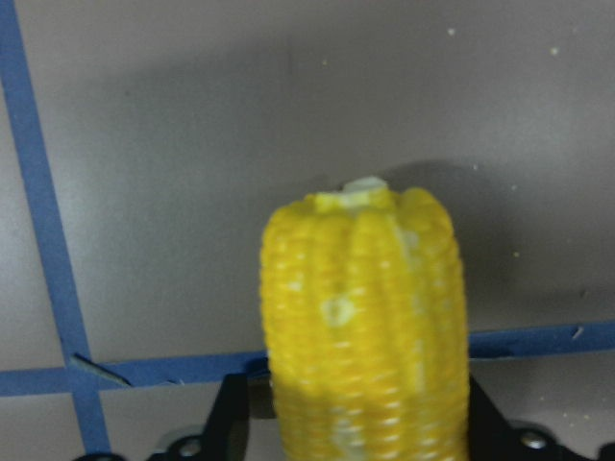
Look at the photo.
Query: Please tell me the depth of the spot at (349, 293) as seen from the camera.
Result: It's 3.7 in away.
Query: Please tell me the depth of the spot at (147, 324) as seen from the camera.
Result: It's 5.9 in away.
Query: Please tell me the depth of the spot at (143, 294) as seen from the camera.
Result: It's 5.8 in away.
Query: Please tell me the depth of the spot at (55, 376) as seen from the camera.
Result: It's 6.2 in away.
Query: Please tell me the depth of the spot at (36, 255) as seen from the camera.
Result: It's 5.8 in away.
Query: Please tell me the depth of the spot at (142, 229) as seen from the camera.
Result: It's 5.7 in away.
